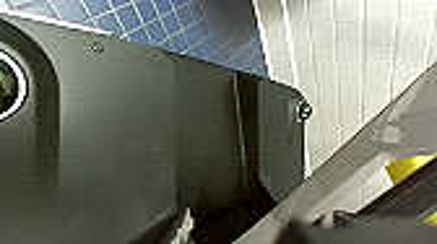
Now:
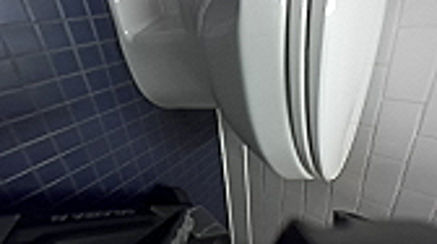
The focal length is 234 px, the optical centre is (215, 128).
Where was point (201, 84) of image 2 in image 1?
out of view
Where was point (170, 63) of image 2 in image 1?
out of view
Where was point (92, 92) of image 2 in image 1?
out of view
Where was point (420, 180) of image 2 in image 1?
out of view
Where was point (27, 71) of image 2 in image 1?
out of view
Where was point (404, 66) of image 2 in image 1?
out of view
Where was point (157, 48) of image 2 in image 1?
out of view
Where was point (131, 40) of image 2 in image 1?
out of view
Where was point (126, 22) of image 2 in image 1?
out of view
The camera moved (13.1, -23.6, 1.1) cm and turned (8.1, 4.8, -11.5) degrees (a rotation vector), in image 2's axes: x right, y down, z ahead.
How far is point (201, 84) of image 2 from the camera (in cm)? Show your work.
Same point in image 1: out of view, so can't triangulate
Estimated depth ≈ 48.9 cm
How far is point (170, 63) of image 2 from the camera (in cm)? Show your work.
Same point in image 1: out of view, so can't triangulate
Estimated depth ≈ 50.6 cm
